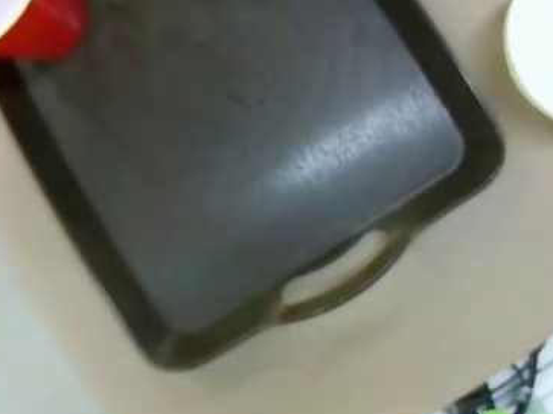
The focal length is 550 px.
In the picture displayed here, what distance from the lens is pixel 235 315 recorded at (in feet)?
1.240

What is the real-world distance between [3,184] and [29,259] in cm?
6.1

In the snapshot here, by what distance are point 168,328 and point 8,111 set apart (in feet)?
0.643

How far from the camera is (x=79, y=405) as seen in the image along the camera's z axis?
1.299 feet

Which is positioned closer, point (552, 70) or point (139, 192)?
point (552, 70)

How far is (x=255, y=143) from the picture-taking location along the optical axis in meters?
0.378

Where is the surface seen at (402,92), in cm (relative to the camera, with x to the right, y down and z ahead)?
(8.7, -8.1, 37.3)

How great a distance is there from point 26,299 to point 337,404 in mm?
249

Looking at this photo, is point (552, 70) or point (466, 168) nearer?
point (552, 70)

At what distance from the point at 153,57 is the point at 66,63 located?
0.225ft

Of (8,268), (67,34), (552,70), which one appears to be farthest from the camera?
(8,268)

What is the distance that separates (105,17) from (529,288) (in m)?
0.371

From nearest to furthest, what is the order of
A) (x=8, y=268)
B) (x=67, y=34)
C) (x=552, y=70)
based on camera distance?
1. (x=552, y=70)
2. (x=67, y=34)
3. (x=8, y=268)

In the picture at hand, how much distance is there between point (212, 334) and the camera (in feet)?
1.232

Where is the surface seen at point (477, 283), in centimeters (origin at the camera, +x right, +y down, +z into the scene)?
(14.4, 5.5, 37.6)

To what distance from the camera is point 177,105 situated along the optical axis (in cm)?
38.0

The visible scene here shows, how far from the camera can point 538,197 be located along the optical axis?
0.372 meters

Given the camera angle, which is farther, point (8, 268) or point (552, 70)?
point (8, 268)

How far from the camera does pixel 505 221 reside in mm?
374

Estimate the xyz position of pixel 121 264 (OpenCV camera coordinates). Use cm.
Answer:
(-11.1, 4.0, 38.3)

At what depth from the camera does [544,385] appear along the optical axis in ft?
1.685

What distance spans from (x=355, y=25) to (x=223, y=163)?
0.442ft

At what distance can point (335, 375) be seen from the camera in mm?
383
